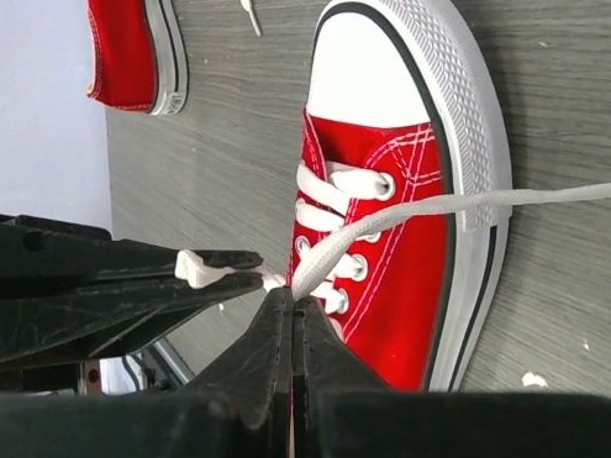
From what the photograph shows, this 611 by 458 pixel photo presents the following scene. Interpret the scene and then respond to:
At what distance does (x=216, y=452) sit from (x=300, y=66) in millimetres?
279

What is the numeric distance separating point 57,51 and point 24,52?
37 mm

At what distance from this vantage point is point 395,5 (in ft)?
0.57

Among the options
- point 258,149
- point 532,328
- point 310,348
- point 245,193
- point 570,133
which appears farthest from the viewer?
point 245,193

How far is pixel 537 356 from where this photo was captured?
19.5 cm

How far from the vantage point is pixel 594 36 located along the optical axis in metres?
0.16

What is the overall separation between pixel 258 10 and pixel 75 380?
0.750 feet

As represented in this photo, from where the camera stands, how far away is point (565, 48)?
0.17 meters

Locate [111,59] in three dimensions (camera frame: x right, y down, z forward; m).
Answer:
(-0.141, -0.123, 0.389)

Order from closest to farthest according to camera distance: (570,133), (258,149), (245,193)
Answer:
(570,133), (258,149), (245,193)

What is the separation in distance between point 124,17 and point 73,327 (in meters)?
0.29

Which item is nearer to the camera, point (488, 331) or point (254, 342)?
point (254, 342)

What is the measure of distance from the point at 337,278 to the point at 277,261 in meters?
0.14

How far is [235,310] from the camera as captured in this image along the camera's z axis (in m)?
0.41

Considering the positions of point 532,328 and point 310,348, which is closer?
point 310,348

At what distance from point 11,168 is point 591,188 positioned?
677 mm

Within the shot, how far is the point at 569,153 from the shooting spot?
0.17 m

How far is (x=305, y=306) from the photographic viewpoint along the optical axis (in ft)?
0.41

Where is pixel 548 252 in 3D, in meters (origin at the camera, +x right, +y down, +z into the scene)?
(0.085, 0.008, 0.186)

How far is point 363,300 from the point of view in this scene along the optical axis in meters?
0.20

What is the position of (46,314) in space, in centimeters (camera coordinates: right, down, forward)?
(-8.8, 2.9, 18.0)

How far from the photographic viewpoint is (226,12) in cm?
35.4

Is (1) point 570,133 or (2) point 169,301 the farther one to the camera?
(2) point 169,301
